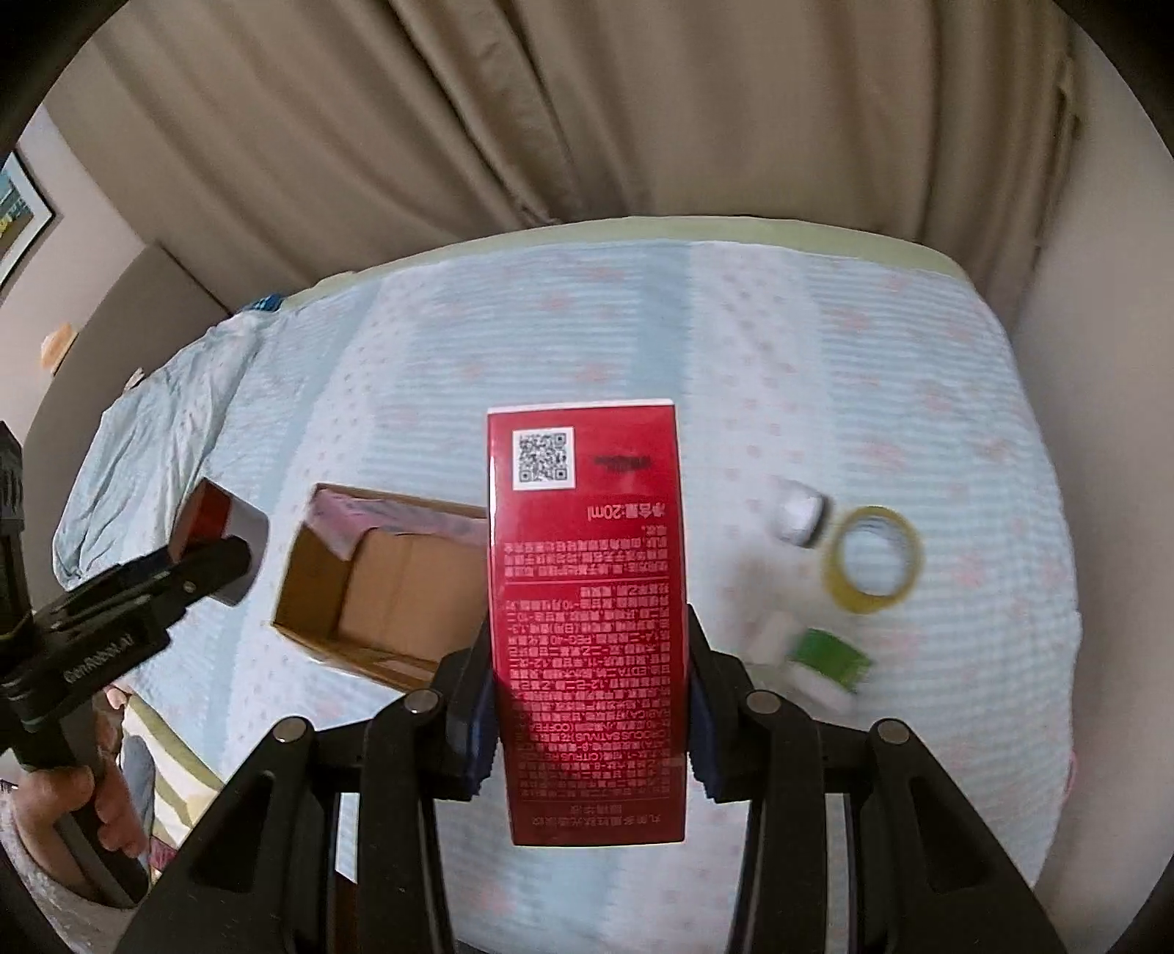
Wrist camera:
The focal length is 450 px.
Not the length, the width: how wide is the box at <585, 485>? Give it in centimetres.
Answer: 4.0 cm
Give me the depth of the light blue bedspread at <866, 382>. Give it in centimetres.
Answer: 45.1 cm
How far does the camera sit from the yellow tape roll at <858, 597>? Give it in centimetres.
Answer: 34.6 cm
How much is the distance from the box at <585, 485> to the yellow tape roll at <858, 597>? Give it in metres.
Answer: 0.362 m
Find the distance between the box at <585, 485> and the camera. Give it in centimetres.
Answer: 9.1 cm
